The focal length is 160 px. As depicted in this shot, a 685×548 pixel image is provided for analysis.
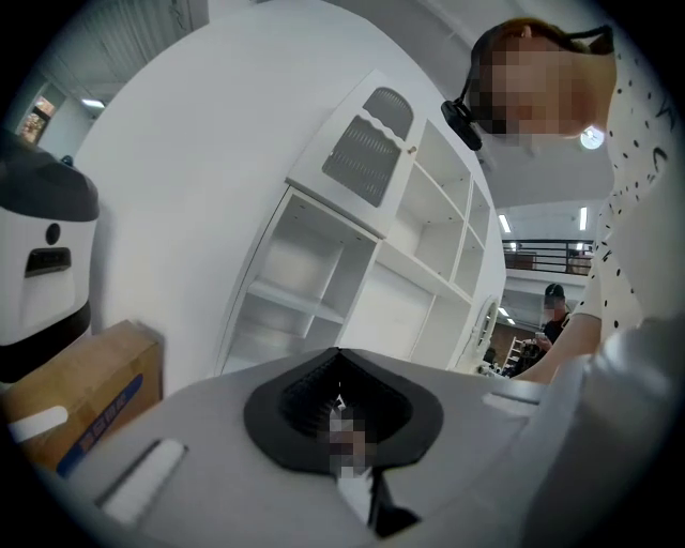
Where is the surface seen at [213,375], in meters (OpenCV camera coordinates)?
(-0.311, 0.256, 0.286)

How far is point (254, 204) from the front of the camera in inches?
20.15

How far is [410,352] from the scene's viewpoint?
2.925 ft

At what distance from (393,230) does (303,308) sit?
0.580 m

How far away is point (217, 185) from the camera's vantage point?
0.451 metres

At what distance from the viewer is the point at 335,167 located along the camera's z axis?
0.354 m

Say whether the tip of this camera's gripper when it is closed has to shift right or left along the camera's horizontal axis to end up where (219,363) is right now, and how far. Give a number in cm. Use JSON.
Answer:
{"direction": "left", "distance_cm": 29.7}

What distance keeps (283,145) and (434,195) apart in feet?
2.099

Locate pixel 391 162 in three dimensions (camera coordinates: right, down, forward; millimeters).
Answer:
(145, -320, 416)

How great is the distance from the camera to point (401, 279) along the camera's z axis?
80.8 cm

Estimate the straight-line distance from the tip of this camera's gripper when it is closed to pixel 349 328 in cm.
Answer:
63.2

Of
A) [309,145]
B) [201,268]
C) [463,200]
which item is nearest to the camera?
[309,145]

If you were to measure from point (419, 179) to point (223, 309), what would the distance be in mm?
875

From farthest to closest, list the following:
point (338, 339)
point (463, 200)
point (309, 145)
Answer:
point (463, 200)
point (338, 339)
point (309, 145)

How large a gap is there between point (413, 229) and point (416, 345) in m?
0.692

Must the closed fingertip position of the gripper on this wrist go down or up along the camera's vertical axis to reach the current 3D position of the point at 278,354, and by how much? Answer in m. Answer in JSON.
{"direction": "down", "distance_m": 0.249}

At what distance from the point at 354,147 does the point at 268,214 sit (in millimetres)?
289

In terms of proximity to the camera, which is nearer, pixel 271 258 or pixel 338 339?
pixel 338 339

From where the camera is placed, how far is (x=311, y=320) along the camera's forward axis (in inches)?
24.06

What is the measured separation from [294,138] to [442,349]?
1.236m

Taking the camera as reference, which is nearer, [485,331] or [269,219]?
[269,219]

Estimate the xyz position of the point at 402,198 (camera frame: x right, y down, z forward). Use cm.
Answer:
(28.2, -33.1, 68.7)

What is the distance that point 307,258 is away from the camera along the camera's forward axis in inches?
23.11

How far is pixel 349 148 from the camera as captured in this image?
36.4 cm

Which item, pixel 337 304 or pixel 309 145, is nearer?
pixel 309 145

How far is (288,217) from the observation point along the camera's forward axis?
0.532 meters

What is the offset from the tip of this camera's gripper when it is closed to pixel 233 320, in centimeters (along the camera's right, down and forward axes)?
(-24.6, 5.9, 19.7)
